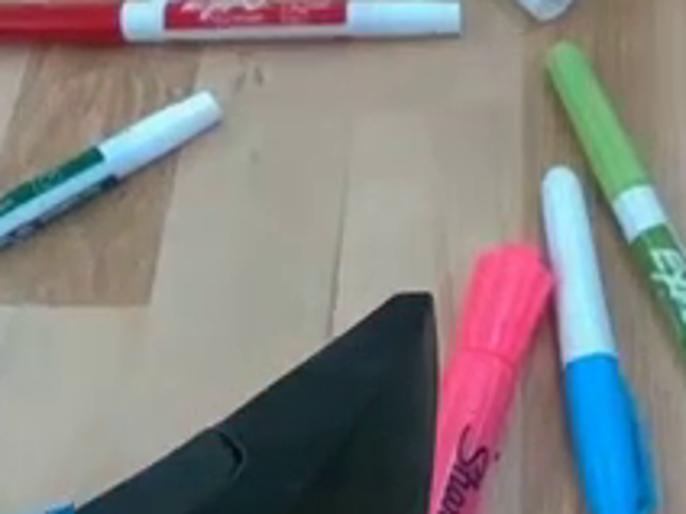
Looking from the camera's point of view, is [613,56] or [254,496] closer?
[254,496]

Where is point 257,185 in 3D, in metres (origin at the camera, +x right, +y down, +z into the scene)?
(-0.020, -0.018, 0.270)

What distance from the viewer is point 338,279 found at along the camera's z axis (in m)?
0.255

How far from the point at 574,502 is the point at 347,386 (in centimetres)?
15.2

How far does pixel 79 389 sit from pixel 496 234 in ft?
0.329

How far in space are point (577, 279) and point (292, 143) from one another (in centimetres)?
8.3

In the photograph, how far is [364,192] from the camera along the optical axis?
10.39 inches

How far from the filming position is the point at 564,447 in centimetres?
22.8

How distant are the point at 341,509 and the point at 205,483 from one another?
10 millimetres

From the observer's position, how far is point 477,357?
0.739 feet

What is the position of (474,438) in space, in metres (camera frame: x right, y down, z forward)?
(0.027, 0.037, 0.218)

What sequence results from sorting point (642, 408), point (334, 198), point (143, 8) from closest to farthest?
point (642, 408)
point (334, 198)
point (143, 8)

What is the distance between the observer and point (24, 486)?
0.245 metres

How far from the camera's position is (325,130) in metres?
0.274

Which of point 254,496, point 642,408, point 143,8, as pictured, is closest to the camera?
point 254,496

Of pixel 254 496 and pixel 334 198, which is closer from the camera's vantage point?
pixel 254 496

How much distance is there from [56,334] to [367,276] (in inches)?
2.82

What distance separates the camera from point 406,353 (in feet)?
0.302

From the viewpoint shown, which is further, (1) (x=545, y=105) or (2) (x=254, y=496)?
(1) (x=545, y=105)

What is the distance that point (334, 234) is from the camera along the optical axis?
260mm

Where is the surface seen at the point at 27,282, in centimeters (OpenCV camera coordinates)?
(-7.2, 0.5, 26.7)

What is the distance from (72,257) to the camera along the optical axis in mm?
269

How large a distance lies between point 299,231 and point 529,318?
63mm
